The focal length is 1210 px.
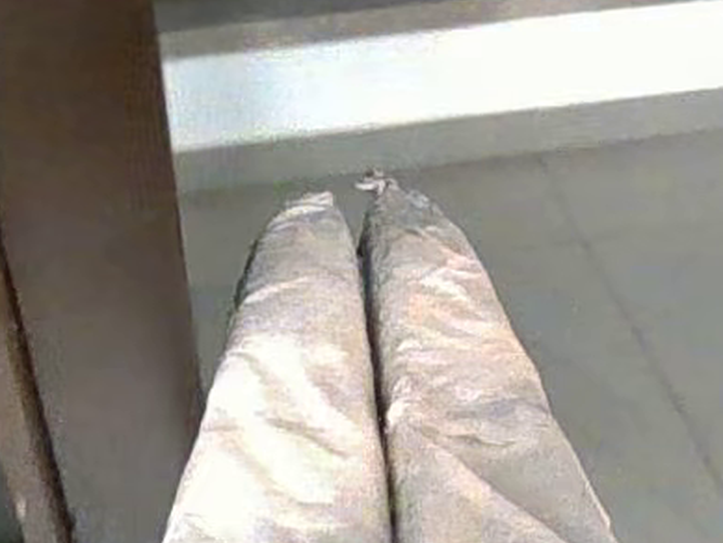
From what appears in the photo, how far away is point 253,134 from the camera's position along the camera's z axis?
6.572 ft

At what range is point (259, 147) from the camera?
79.19 inches

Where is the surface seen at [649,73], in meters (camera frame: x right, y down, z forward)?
(0.476, -0.331, 2.087)

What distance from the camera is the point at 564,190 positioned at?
194.9cm

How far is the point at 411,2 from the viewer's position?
6.555ft

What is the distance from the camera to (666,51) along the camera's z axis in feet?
6.78

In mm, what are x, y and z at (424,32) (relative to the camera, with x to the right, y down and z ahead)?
(95, -381, 1962)

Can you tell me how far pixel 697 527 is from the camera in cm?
147.7

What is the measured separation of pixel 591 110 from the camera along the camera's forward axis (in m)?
2.07

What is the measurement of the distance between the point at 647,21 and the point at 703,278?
1.553 ft

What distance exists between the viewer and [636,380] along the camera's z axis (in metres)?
1.65

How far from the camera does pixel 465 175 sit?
1.96 m

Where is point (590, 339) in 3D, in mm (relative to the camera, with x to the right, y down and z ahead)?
(311, 95, 1706)
